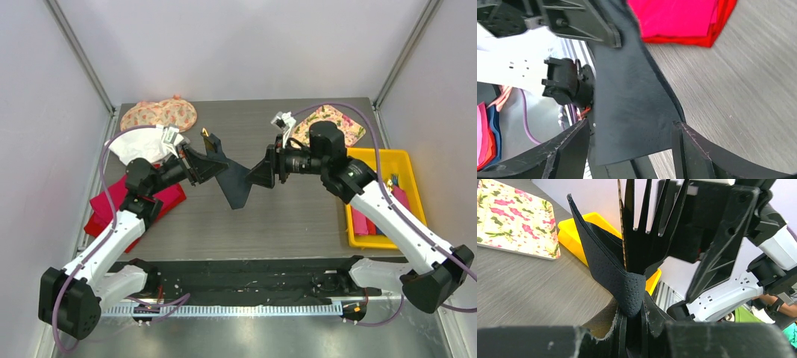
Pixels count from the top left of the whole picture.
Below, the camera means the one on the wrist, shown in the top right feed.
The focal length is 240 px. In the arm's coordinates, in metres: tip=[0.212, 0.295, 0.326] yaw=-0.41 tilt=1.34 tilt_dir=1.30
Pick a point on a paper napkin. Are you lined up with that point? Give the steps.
Paper napkin: at (627, 105)
Going straight down, the gripper lands at: (651, 137)
Error right in the picture ≈ -0.009 m
Error up in the picture ≈ 0.020 m
Picture right, in the arm's axes = (cos(yaw), sin(yaw)) = (cos(-0.41), sin(-0.41)) = (0.917, -0.399)
Picture up, in the arm's axes = (-sin(yaw), cos(yaw)) = (0.399, 0.917)
Move = error right · picture right + error up · picture up = -0.009 · (0.917, -0.399) + 0.020 · (0.399, 0.917) = (0.000, 0.022) m
New position = tip + move = (0.212, 0.295) + (0.000, 0.022) = (0.212, 0.317) m
Length of the move = √(0.000² + 0.022²) = 0.022 m
Lined up (within 0.02 m)? 0.022 ≥ 0.02, so no
